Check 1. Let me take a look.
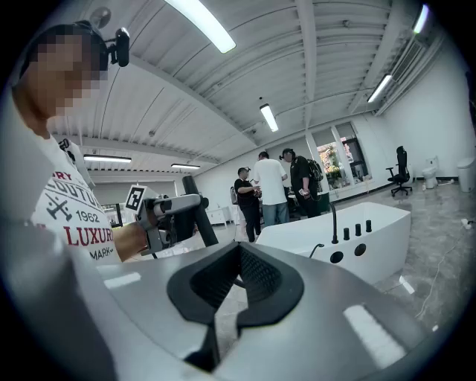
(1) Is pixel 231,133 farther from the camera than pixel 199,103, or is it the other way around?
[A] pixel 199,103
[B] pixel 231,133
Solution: B
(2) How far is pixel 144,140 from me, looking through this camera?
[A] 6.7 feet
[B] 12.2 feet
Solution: A
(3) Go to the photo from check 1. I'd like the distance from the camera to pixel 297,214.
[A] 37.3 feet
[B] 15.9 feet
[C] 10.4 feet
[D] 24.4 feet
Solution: C
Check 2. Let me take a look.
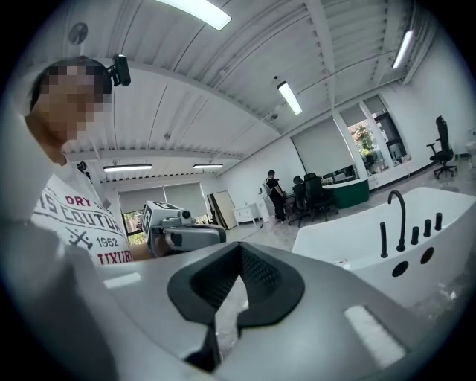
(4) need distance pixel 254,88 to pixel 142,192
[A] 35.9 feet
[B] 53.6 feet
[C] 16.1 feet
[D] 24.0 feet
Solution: C
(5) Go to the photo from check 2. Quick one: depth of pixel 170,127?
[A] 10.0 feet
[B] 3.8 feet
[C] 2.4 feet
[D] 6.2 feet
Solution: D
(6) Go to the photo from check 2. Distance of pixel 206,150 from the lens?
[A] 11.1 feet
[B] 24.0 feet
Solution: A
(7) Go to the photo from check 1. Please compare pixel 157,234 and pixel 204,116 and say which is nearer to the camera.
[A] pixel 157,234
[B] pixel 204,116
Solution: A
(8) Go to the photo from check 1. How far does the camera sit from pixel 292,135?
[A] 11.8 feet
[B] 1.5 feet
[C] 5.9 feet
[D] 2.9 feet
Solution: A
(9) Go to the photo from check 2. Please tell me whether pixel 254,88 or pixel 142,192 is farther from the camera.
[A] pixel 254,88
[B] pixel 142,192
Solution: B
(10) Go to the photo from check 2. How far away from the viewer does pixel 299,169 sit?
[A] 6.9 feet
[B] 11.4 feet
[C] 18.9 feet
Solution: B
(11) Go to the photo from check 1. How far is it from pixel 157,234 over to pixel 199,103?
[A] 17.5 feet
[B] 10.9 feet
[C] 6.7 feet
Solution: C
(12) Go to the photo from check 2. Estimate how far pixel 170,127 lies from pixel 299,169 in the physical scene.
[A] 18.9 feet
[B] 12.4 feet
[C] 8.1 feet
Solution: B
